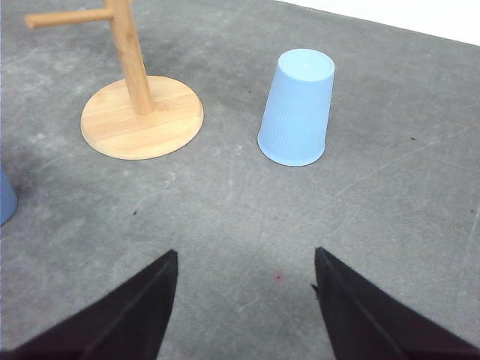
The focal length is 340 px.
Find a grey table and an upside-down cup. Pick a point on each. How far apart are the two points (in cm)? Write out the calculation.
Grey table: at (391, 225), depth ≈ 35.1 cm
Upside-down cup: at (298, 107), depth ≈ 34.4 cm
Difference in the image plane ≈ 15.4 cm
Depth difference = 35.1 - 34.4 = 0.7 cm
Straight-line distance = √(difference in the image plane² + depth difference²) = √(15.4² + 0.7²) = 15.4 cm
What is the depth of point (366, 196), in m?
0.372
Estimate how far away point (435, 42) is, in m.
0.589
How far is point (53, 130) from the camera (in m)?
0.419
